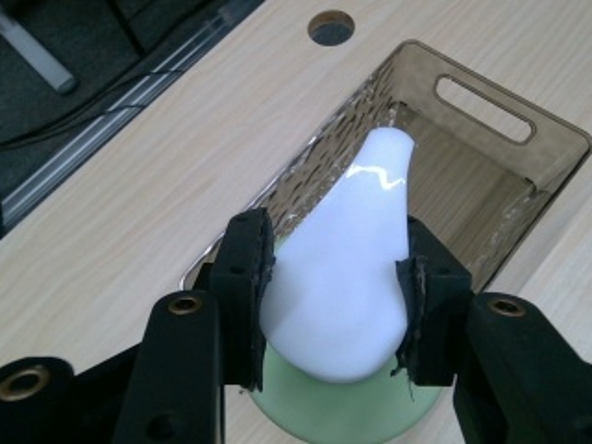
What margin of depth does the point at (476, 152) have over the point at (232, 407), in millimetres? Reply in plain English. That's about 51 mm.
Quick one: depth of the point at (591, 241), in millimetres? Reply in plain English. Roughly 326 mm from the viewpoint.
From where this photo was taken, how far away is the point at (171, 47), in millimetres? Reply in plain English. 1225 mm from the camera.
Need depth of the point at (370, 259) from the camera. I need it in millimetres. Reply in plain English. Looks like 94 mm.
quick q: the point at (298, 184) farther from cam than the point at (36, 36)? No
